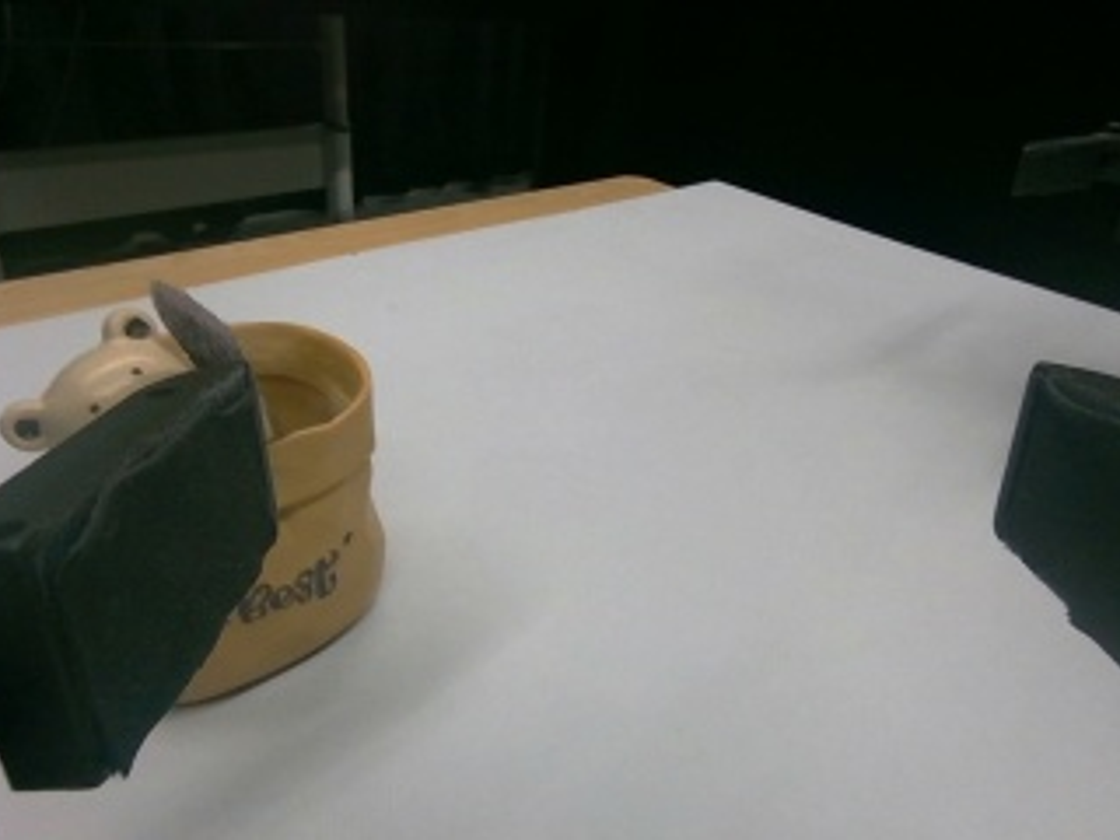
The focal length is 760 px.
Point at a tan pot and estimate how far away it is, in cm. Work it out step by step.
Position in the image: (309, 596)
Edge pixels: (275, 673), (325, 337)
Size in pixels = √((325 − 275)² + (673 − 337)²) = 340 px
True size ≈ 9.6 cm
Depth = focal length × true size / size in pixels = 760 × 9.6 / 340 = 21.5 cm
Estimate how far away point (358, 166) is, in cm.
242.5
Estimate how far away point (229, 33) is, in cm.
172.5
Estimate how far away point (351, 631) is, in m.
0.232
